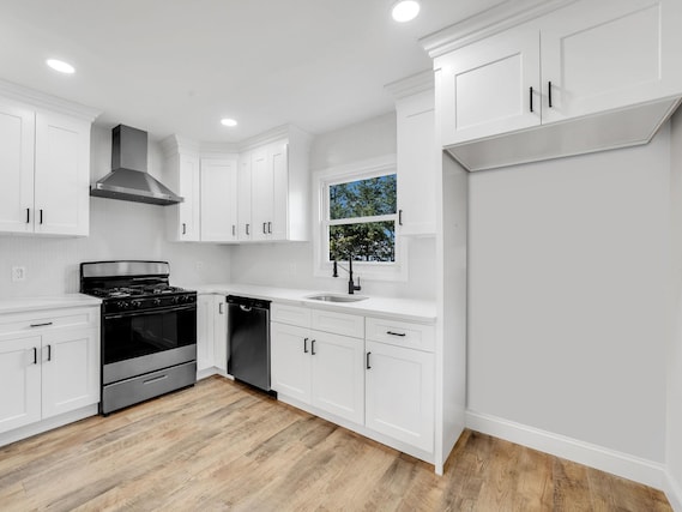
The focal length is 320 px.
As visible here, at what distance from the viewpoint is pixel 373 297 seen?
9.66 feet

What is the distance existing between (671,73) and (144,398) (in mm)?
3953

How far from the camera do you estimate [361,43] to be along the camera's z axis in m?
2.00

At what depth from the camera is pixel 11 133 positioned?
2330 mm

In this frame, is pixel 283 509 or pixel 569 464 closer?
pixel 283 509

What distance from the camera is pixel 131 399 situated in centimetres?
271

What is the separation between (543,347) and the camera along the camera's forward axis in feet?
7.37

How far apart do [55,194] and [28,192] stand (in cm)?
17

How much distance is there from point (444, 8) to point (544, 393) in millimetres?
2416

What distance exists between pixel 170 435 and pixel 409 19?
3119 mm

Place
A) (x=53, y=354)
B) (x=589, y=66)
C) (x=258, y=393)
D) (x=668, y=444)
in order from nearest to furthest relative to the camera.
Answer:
(x=589, y=66), (x=668, y=444), (x=53, y=354), (x=258, y=393)

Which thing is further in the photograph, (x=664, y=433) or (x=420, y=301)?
(x=420, y=301)

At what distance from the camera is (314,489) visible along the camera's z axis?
6.02 feet

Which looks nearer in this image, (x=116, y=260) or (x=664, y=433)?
(x=664, y=433)

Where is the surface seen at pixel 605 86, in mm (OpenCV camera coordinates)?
(1184, -758, 1513)

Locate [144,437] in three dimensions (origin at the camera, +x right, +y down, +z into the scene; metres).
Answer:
(-1.43, 1.32, 2.29)

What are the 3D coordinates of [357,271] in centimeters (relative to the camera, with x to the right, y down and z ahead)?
(16, 15, 318)

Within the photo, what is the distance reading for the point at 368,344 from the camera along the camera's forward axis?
2.30 meters

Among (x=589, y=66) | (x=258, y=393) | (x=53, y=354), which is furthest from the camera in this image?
(x=258, y=393)

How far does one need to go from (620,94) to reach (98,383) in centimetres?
381

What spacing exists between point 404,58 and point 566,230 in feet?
5.06

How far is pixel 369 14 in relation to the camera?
69.7 inches

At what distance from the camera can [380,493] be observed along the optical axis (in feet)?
5.97
